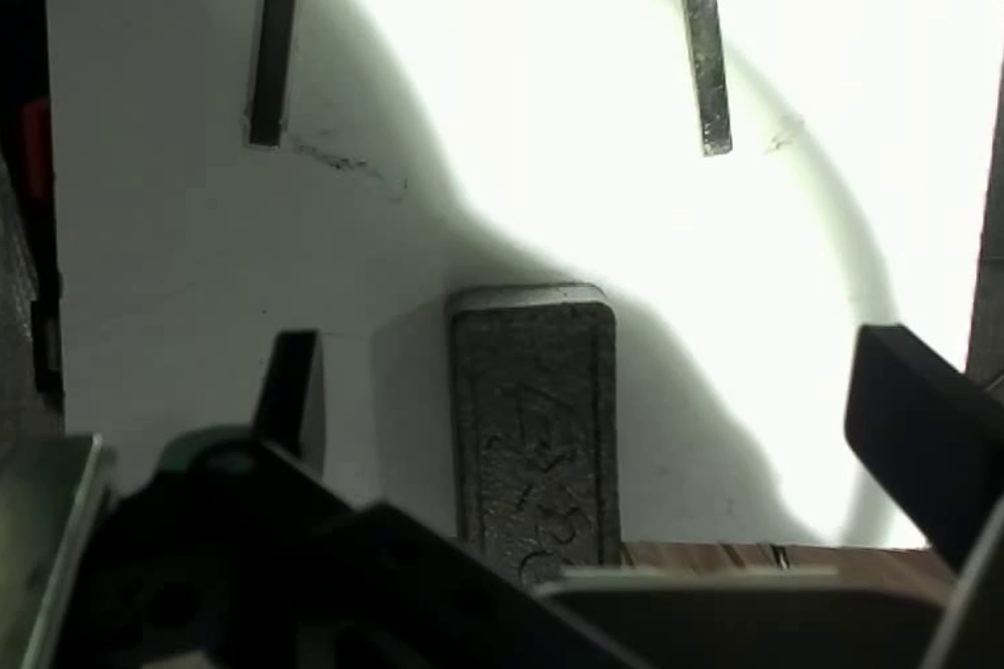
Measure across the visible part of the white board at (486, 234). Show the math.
Physical size ≈ 29.9 cm
Edge pixels: (58, 227), (981, 244)
Size in the image = √((981 − 58)² + (244 − 227)²) = 923 px
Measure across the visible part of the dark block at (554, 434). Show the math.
Physical size ≈ 5.0 cm
Edge pixels: (452, 438), (616, 433)
Size in the image = √((616 − 452)² + (438 − 433)²) = 164 px
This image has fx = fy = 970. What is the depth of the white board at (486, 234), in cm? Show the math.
Depth = focal length × physical size ÷ size in the image = 970 × 29.9 ÷ 923 = 31.4 cm
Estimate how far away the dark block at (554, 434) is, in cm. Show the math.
Depth = focal length × physical size ÷ size in the image = 970 × 5.0 ÷ 164 = 29.6 cm
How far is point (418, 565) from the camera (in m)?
0.089
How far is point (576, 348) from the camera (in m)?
0.299
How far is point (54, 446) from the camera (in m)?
0.112
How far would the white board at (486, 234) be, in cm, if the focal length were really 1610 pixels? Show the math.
Depth = focal length × physical size ÷ size in the image = 1610 × 29.9 ÷ 923 = 52.2 cm
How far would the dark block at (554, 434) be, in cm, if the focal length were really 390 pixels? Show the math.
Depth = focal length × physical size ÷ size in the image = 390 × 5.0 ÷ 164 = 11.9 cm
